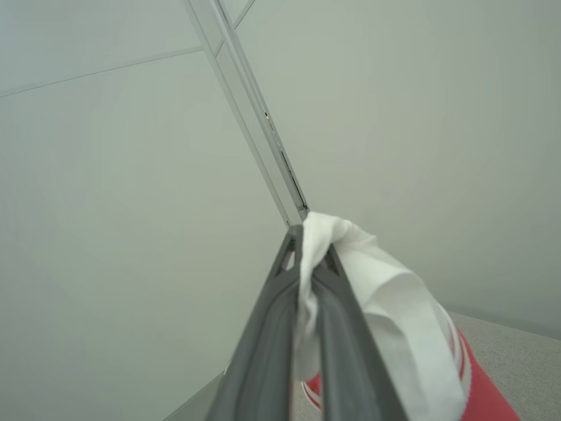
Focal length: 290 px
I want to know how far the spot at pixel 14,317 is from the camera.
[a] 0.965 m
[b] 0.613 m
[b] 0.613 m

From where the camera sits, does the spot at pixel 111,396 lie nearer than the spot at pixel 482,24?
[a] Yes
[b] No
[b] No

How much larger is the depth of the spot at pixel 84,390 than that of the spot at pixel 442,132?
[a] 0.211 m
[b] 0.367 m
[a] 0.211 m

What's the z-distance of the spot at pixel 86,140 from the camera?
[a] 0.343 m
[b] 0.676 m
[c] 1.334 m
[b] 0.676 m

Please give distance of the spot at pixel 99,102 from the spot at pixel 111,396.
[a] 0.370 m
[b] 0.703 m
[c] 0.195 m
[b] 0.703 m

